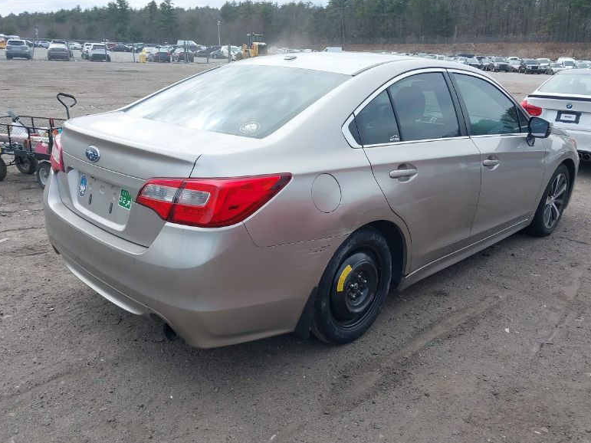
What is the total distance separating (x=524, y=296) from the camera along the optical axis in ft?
14.3

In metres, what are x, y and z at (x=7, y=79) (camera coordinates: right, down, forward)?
(-12.59, -6.21, 24.66)

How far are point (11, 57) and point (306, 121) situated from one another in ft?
161

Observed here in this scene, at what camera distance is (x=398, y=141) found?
11.7 ft

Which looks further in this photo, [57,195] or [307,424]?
[57,195]

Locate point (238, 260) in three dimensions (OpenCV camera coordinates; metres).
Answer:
(-0.27, 0.18, 2.68)

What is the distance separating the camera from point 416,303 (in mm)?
4169

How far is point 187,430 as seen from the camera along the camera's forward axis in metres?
2.73

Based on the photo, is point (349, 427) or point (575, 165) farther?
point (575, 165)

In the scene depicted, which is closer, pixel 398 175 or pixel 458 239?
pixel 398 175

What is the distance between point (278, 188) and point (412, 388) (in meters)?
1.34

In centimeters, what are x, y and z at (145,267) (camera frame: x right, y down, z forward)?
(-74, 23, 277)

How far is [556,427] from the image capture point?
284 centimetres

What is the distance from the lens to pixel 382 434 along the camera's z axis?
8.95ft

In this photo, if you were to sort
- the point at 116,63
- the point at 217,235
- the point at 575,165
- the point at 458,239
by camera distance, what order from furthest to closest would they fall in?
the point at 116,63 > the point at 575,165 > the point at 458,239 > the point at 217,235

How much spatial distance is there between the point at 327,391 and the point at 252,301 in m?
0.70

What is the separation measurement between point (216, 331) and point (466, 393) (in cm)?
142

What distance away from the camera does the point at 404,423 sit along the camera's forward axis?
282 centimetres

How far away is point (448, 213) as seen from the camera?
3933 millimetres

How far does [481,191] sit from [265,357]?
6.82 feet

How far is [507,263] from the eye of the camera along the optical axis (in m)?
5.03

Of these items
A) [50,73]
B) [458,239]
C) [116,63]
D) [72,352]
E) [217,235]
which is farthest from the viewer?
[116,63]

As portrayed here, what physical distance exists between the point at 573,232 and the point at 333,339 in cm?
381
